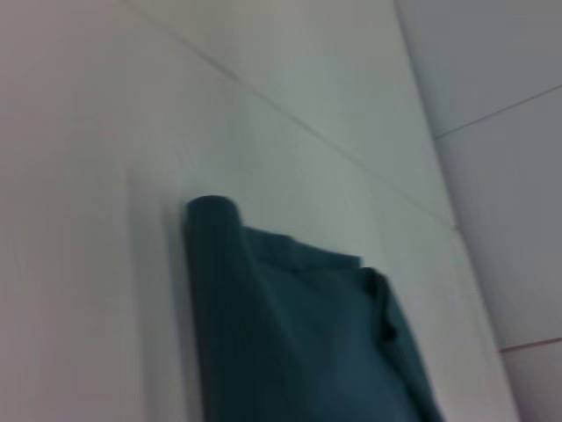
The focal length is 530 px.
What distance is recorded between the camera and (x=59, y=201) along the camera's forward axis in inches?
10.12

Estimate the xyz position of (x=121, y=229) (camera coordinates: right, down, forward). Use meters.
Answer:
(-0.081, 0.008, 0.283)

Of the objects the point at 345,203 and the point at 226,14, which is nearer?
the point at 226,14

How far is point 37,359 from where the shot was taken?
22.1 centimetres

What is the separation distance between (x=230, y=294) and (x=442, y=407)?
0.345 metres

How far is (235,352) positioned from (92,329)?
0.087 m

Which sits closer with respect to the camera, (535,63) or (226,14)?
(226,14)

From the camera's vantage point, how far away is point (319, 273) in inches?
16.94

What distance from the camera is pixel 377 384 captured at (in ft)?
1.401

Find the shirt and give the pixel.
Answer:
[290,334]

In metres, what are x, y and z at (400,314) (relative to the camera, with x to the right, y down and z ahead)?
(0.121, 0.097, 0.521)

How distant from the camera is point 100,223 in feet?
0.894

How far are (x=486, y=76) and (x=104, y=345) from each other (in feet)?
2.837

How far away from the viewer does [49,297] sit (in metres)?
0.235

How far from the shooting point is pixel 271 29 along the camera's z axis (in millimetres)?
538

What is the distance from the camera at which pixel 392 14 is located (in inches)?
40.69

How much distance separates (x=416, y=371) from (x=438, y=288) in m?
0.222
